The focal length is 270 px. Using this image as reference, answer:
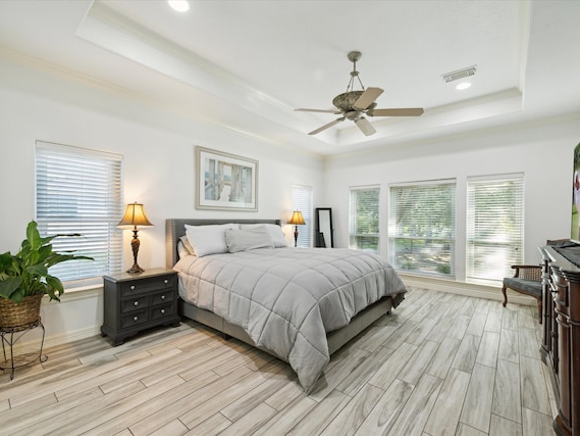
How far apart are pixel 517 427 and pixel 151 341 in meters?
3.03

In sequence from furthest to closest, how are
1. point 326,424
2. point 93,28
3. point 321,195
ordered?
point 321,195 > point 93,28 > point 326,424

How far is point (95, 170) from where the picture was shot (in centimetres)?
295

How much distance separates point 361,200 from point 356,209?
0.24 meters

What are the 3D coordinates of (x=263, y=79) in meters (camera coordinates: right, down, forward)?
(-0.34, -1.78, 3.42)

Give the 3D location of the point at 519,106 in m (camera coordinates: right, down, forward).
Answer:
(3.12, -1.51, 3.63)

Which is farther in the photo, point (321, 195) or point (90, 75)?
point (321, 195)

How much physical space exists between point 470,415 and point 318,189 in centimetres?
494

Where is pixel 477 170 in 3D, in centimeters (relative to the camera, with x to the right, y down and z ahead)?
(309, -79, 439)

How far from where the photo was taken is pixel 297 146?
5465 millimetres

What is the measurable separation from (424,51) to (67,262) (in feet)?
14.3

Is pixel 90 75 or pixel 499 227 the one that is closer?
pixel 90 75

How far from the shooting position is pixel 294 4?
2.22 meters

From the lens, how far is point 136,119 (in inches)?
128

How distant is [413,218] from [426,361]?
3223mm

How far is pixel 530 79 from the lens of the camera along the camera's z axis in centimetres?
282

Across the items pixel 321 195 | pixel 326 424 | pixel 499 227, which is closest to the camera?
pixel 326 424

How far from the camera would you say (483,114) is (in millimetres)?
3903

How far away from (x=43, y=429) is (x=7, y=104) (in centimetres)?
268

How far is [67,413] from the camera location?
5.72 feet

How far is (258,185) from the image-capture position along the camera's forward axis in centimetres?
483

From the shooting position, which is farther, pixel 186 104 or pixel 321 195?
pixel 321 195

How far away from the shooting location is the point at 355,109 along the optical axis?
8.79 ft
